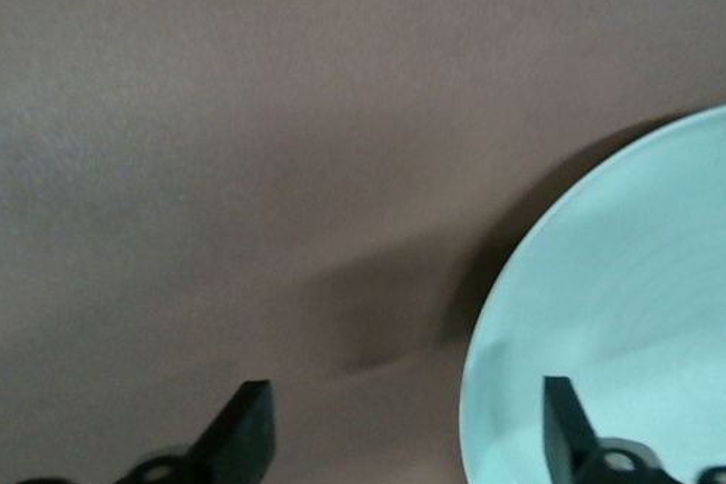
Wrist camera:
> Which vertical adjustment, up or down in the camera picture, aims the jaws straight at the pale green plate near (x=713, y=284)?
Up.
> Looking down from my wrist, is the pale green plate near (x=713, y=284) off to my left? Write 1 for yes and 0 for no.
0
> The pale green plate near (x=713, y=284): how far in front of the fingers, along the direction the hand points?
2.0 centimeters.
